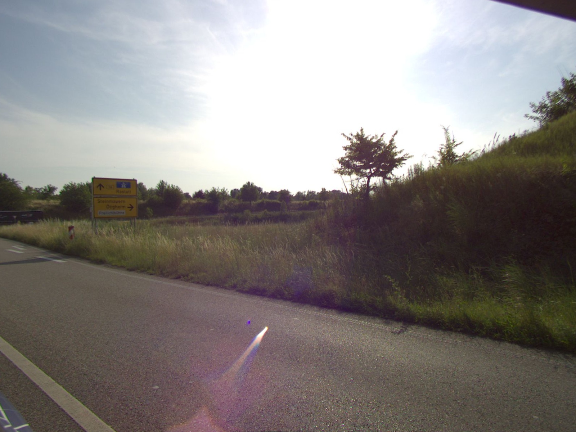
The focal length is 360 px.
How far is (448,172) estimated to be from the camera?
422 inches

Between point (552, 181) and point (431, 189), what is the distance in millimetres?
2783

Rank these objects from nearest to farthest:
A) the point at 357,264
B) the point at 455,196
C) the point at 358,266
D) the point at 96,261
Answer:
1. the point at 358,266
2. the point at 357,264
3. the point at 455,196
4. the point at 96,261

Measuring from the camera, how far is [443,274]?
7.20m

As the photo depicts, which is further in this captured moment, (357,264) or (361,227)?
(361,227)

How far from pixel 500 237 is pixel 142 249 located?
38.2 ft

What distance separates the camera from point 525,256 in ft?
24.6

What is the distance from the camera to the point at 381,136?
13.8m

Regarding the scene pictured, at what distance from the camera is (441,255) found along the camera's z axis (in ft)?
27.3

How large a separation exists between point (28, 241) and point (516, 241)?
28.6 meters

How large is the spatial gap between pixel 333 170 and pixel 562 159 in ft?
23.9

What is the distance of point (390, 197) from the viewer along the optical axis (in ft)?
38.8

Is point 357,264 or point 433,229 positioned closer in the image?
point 357,264

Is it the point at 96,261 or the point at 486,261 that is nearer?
the point at 486,261

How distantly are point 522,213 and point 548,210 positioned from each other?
49 cm

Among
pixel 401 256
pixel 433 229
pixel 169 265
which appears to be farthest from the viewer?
pixel 169 265

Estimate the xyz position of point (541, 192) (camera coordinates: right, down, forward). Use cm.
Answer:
(600, -54, 867)

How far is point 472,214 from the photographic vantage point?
863 centimetres

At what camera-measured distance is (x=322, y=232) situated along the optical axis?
12.8 metres

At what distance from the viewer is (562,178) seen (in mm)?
8765

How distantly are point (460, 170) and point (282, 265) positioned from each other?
20.6 ft

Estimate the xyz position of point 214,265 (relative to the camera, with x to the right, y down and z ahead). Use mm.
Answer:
(-2010, 1298, 9664)

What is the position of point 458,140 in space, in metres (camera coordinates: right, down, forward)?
(6.48, -2.78, 13.88)
